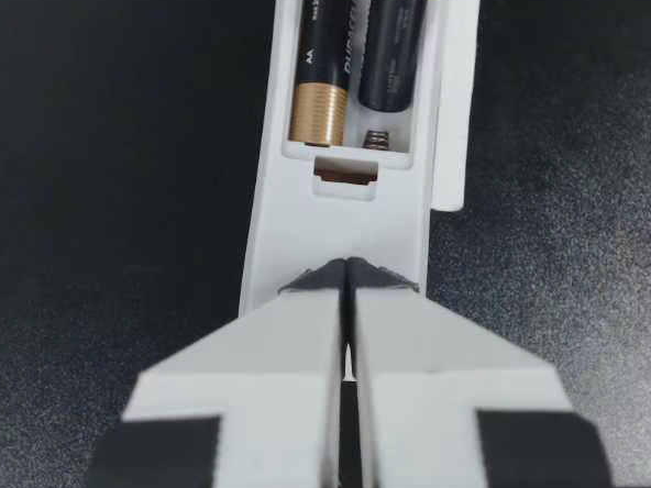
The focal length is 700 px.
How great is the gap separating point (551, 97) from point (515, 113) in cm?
1.2

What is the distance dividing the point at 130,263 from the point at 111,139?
0.037 metres

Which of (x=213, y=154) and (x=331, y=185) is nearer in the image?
(x=331, y=185)

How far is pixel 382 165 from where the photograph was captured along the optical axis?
17.5cm

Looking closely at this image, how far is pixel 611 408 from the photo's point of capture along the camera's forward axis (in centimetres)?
19.3

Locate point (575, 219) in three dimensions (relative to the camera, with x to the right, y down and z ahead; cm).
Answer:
(7.2, -0.7, 20.0)

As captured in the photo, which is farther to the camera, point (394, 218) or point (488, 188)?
point (488, 188)

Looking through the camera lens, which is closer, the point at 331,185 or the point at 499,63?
the point at 331,185

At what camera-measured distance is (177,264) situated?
0.201 metres

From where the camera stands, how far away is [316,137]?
0.588 ft

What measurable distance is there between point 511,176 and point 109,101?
0.390 feet

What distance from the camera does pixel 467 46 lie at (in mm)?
204

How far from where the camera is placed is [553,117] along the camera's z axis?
20.3 cm

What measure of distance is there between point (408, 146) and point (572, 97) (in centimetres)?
5.6

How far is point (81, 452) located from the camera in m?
0.195

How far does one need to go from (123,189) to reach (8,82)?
4.7 centimetres

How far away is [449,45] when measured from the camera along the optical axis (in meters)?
0.204

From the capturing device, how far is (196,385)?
6.6 cm

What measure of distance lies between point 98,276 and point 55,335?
0.020 metres

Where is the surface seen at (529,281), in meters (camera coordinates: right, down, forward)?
(0.058, 0.011, 0.198)

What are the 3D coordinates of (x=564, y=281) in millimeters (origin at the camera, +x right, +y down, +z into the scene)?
(68, 11, 198)
